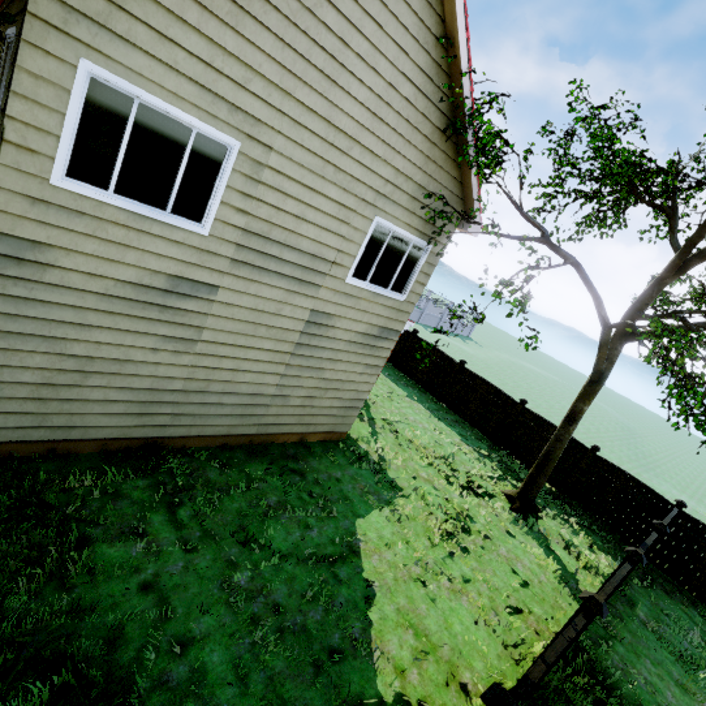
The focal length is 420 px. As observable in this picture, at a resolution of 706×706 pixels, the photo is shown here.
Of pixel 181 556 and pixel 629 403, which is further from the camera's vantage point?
pixel 629 403

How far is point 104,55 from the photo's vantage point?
171 inches

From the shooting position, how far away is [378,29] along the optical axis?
6.11 meters

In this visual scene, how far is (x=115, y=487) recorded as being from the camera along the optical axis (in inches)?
249

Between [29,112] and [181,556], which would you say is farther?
[181,556]

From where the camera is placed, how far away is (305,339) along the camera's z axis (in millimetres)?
8407

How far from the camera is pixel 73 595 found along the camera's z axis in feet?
14.8

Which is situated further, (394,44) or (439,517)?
(439,517)

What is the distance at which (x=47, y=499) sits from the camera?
18.3ft

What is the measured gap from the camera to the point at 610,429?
3209cm

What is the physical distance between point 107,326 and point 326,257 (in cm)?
382

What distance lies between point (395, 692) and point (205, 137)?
7752 millimetres

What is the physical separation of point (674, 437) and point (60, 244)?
5812cm

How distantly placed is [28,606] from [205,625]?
6.41 feet

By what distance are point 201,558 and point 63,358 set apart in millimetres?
3452

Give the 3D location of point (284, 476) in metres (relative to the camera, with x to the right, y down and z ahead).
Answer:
(-1.42, 2.52, 8.57)

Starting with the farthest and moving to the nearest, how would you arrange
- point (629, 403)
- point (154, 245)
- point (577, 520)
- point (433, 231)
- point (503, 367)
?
1. point (629, 403)
2. point (503, 367)
3. point (577, 520)
4. point (433, 231)
5. point (154, 245)

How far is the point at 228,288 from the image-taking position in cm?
675

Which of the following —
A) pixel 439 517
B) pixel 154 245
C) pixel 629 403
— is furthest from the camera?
pixel 629 403

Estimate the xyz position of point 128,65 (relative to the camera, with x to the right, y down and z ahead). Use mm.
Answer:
(-2552, -3258, 4510)

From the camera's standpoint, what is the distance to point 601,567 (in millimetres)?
11436

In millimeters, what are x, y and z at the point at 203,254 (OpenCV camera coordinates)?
(-2279, -1500, 6191)

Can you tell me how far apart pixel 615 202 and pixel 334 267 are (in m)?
8.78
